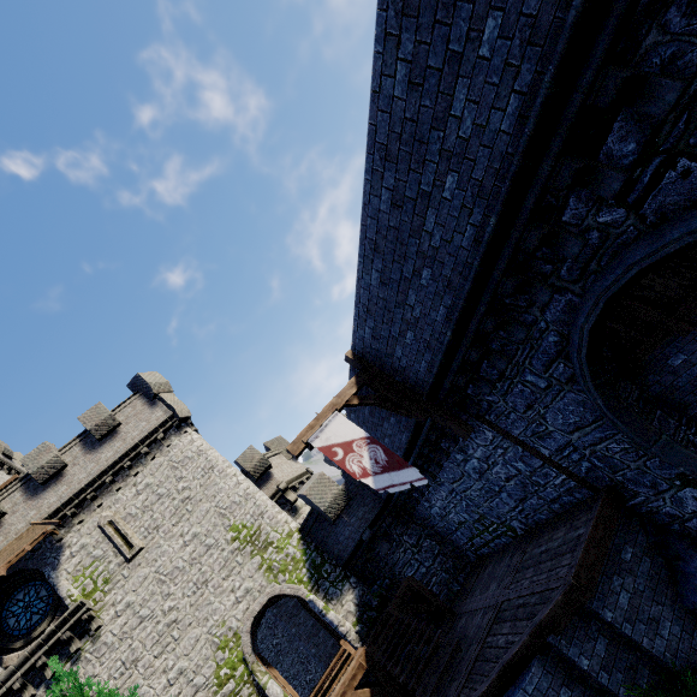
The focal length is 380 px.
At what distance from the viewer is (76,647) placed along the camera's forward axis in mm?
14534

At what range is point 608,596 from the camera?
307 inches

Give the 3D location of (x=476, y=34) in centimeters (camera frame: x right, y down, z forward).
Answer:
(155, -382, 486)

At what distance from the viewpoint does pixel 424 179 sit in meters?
6.46

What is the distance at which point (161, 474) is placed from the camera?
19.2 m

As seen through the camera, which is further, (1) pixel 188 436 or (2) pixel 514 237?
(1) pixel 188 436

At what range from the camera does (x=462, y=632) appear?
11907 millimetres

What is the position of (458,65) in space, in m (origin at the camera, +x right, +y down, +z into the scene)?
(1.42, -3.67, 5.18)

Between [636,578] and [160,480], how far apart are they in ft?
62.6

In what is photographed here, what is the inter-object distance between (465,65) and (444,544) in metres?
17.4

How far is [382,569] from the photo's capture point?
16829mm

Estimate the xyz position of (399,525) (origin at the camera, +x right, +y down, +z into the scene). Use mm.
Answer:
(2315, 8162, 17457)

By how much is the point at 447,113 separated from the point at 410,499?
1457 centimetres

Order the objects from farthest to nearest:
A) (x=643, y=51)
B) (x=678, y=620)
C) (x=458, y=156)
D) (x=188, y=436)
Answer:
(x=188, y=436) > (x=678, y=620) > (x=458, y=156) > (x=643, y=51)

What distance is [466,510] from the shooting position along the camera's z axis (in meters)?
13.9

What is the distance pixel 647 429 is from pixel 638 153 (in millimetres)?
4882

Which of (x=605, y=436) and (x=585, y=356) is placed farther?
(x=605, y=436)

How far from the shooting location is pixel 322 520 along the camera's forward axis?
690 inches

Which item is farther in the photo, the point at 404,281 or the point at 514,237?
the point at 404,281

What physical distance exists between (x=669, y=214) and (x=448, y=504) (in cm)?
1213

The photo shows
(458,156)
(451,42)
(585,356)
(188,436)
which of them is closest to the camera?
(451,42)

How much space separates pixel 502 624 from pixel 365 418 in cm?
669

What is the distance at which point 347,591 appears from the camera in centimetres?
1640
